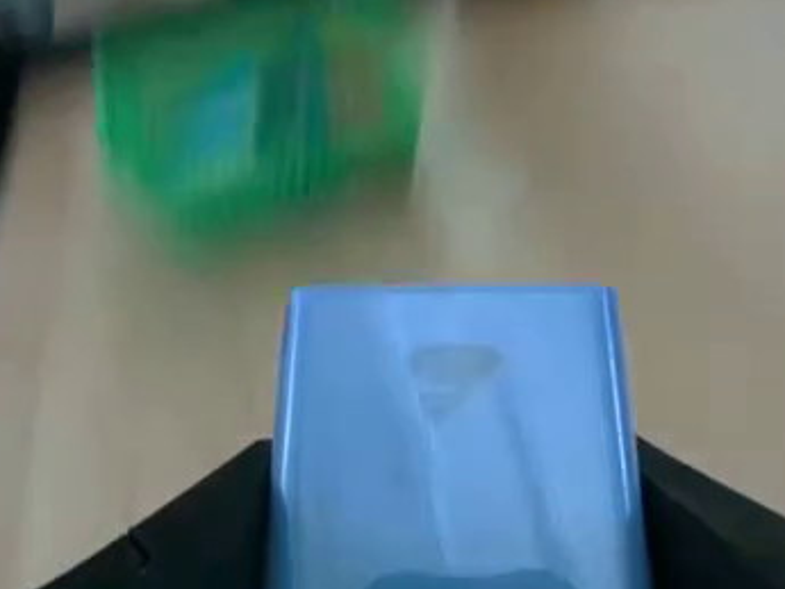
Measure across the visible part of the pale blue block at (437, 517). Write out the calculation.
True size: about 4.2 cm
Opposite edges: (271, 517), (642, 517)
Size in pixels = 642 - 271 = 371 px
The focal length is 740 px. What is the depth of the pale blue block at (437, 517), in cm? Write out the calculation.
Distance from the camera = focal length * true size / size in pixels = 740 * 4.2 / 371 = 8.4 cm
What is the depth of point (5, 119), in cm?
40.8
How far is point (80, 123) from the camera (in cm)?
39.4
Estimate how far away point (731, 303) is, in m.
0.27
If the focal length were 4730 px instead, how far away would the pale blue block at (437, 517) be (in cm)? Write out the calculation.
Distance from the camera = focal length * true size / size in pixels = 4730 * 4.2 / 371 = 53.5 cm
